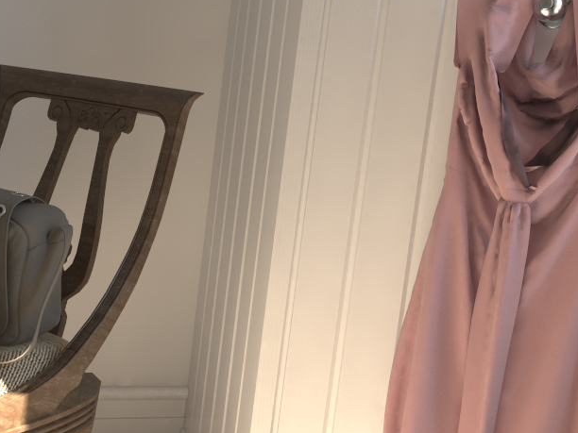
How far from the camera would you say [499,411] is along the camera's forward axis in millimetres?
1248

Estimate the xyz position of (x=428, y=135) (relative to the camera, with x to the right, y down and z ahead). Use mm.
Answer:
(222, -129, 1309)

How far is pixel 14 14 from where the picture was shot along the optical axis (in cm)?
185

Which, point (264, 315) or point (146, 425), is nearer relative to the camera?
point (264, 315)

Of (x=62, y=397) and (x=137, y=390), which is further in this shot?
(x=137, y=390)

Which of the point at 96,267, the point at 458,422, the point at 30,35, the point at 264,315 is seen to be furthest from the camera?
the point at 96,267

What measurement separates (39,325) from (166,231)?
2.64 feet

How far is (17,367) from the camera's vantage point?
1238 mm

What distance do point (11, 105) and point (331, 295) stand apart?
730 mm

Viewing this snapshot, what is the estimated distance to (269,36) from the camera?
1.60m

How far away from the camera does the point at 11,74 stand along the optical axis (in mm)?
1625

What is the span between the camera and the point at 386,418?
1.31m

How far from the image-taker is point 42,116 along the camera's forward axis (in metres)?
1.90

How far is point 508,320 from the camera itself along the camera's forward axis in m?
1.21

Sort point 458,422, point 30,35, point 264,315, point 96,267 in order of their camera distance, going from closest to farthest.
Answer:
point 458,422 < point 264,315 < point 30,35 < point 96,267

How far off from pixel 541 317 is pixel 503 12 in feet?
1.48

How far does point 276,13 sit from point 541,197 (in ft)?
2.10

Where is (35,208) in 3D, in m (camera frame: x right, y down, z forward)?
(-0.38, -0.01, 1.29)

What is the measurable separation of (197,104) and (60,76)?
0.44 metres

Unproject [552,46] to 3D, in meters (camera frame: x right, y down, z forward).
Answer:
(0.38, -0.25, 1.18)

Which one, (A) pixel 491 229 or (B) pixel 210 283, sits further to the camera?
(B) pixel 210 283

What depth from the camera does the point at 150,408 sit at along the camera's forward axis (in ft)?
6.83

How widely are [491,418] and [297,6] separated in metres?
0.74
